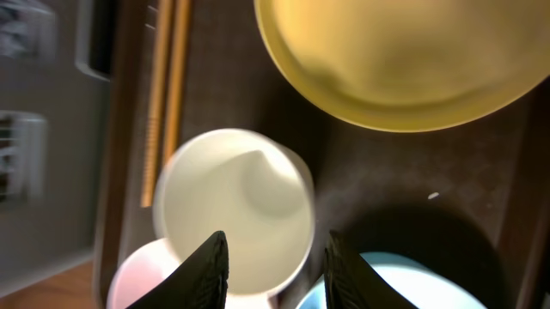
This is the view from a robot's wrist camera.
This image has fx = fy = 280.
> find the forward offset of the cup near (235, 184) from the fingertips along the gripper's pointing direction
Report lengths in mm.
93 millimetres
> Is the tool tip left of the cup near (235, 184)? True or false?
False
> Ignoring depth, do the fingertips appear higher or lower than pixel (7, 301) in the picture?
Higher
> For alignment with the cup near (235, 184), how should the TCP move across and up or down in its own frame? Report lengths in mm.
26 millimetres to the left, then 28 millimetres down
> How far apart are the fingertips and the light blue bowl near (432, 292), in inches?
4.3 inches
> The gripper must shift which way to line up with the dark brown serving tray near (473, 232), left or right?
Right
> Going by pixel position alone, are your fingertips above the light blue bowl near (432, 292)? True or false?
True
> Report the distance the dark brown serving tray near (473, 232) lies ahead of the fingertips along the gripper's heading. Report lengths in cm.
6.7 centimetres
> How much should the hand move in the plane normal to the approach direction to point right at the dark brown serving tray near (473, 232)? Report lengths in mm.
126 millimetres to the right, then 47 millimetres down
